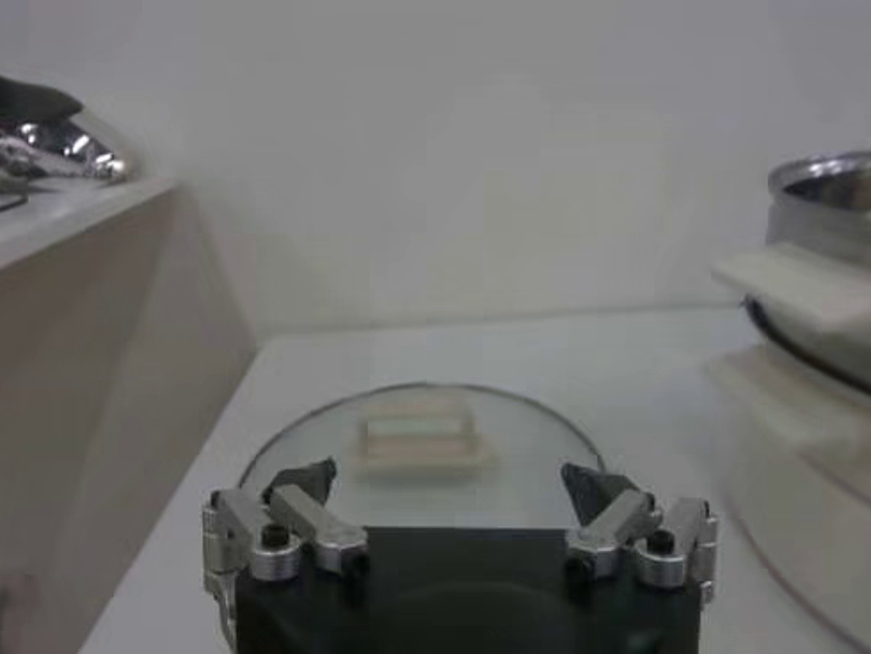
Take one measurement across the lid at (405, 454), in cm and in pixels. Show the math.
Real span ≈ 27.8 cm
Edges: (262, 452), (600, 458)
Apparent span = √((600 - 262)² + (458 - 452)²) = 338 px
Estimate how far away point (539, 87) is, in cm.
60.8
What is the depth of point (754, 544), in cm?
37.2
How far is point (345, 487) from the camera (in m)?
0.450
